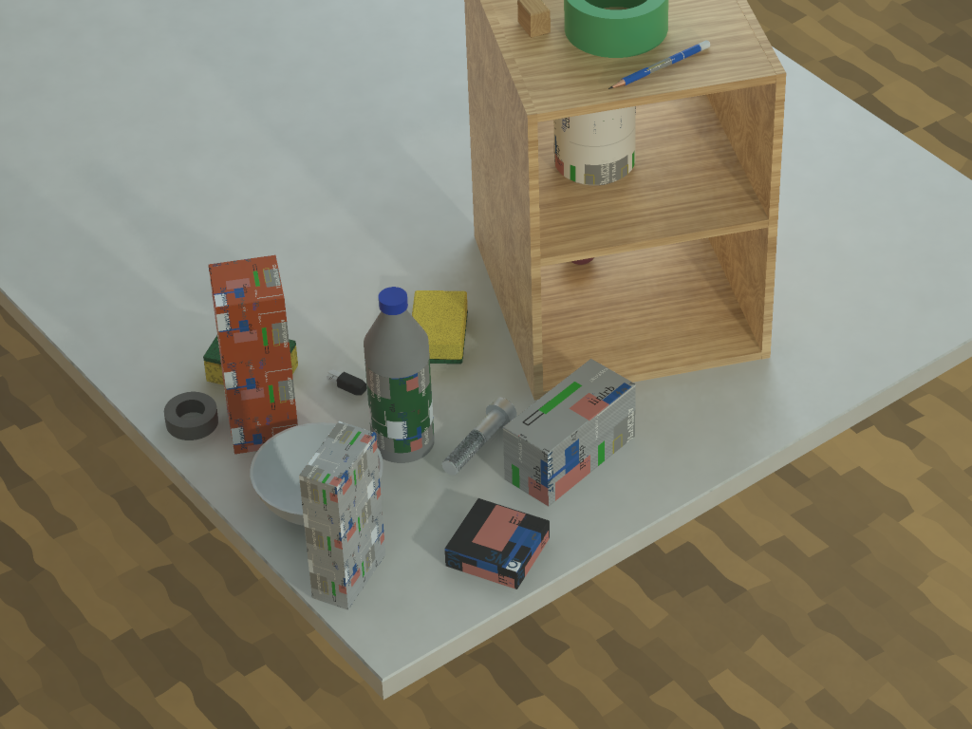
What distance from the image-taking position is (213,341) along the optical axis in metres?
2.930

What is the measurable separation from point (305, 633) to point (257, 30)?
86.6cm

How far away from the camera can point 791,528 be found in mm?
3858

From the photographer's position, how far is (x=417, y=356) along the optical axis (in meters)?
2.740

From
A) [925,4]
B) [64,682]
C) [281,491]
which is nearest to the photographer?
[281,491]

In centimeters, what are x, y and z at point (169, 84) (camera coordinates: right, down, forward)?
(-40.1, -35.5, 335.6)

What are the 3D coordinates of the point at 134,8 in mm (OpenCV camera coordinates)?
(-463, -469, 3484)

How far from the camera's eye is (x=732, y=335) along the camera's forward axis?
2951 mm

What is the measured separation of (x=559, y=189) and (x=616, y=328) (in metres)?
0.198

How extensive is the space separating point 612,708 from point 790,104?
0.882 m

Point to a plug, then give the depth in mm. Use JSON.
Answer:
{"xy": [347, 382], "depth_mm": 2906}

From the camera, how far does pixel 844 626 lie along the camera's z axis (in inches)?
146.20

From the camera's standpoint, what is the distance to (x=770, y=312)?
289.2cm

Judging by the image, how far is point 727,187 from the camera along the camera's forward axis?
2.846 meters

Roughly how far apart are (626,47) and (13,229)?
0.850 metres

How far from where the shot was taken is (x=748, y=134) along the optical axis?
9.263ft

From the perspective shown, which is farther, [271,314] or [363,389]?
[363,389]

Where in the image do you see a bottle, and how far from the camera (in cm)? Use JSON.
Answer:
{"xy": [399, 381], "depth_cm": 275.0}

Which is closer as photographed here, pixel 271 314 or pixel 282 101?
pixel 271 314
